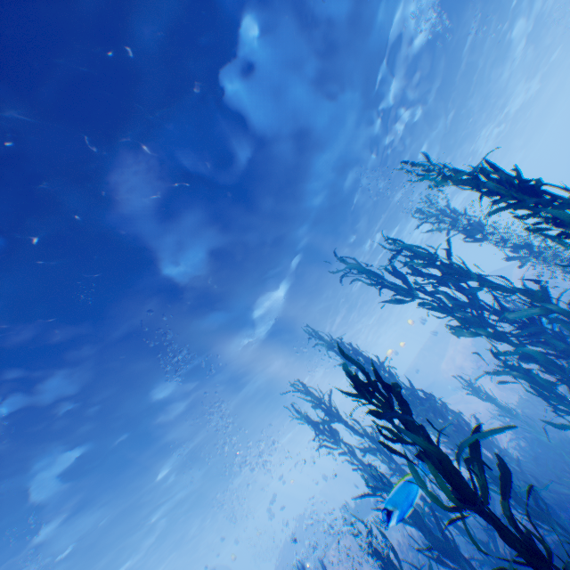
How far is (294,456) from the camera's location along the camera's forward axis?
54.1 m

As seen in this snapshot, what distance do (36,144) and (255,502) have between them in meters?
61.3

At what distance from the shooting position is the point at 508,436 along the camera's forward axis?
1423 centimetres

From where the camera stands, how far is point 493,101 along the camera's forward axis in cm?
2352

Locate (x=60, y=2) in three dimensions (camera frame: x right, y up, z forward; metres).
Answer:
(-3.68, 4.63, 4.67)

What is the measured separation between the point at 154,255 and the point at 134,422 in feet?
27.1

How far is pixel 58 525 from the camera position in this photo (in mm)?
12492

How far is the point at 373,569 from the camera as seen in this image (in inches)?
493

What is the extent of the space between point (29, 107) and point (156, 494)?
842 inches

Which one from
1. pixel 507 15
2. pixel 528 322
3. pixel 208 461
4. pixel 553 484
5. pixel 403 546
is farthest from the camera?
pixel 208 461

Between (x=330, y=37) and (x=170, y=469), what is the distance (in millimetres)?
22649

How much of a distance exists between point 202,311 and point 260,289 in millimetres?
3199

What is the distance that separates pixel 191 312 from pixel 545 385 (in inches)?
415

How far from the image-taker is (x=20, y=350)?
7242 mm

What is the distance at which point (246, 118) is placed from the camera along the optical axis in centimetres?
821

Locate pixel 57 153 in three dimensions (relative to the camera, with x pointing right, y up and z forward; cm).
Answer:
(-453, 262, 568)

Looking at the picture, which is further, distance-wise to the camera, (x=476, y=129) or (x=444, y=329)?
(x=444, y=329)

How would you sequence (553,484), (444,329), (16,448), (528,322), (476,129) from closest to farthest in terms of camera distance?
(528,322) → (553,484) → (16,448) → (476,129) → (444,329)

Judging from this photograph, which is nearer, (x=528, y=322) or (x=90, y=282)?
(x=528, y=322)

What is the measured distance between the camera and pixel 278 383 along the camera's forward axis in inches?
923

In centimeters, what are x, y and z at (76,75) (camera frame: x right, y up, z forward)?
(-386, 387, 526)

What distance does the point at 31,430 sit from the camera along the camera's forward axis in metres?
8.80

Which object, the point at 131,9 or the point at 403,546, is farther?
the point at 403,546
